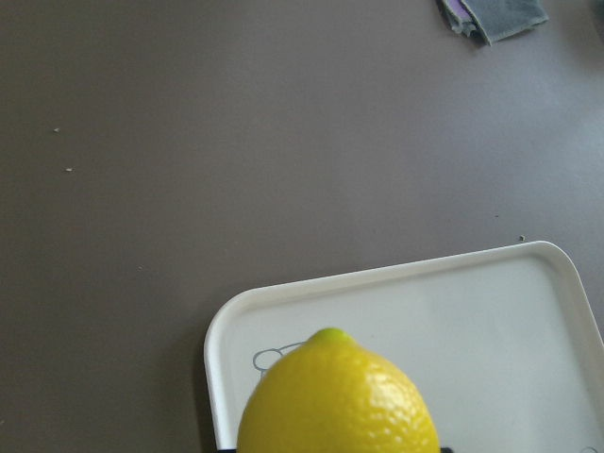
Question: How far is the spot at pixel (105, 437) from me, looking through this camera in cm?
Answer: 22.0

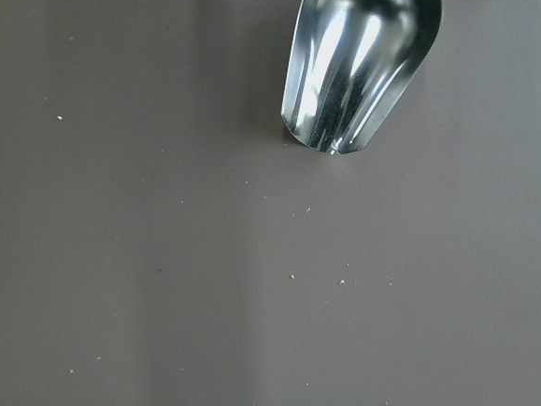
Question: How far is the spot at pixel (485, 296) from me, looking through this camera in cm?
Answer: 33.8

